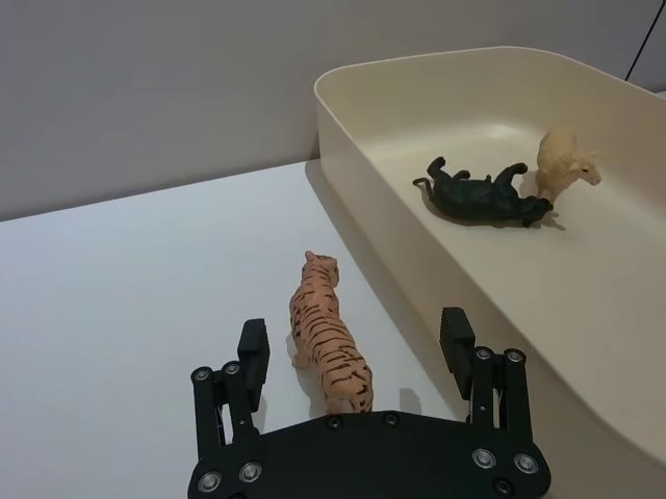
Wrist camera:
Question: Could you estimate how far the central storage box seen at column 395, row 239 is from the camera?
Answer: 0.240 m

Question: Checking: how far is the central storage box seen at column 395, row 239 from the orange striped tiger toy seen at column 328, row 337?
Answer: 0.090 m

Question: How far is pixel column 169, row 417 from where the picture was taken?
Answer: 0.208 m

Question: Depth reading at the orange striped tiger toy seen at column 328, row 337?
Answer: 0.169 m

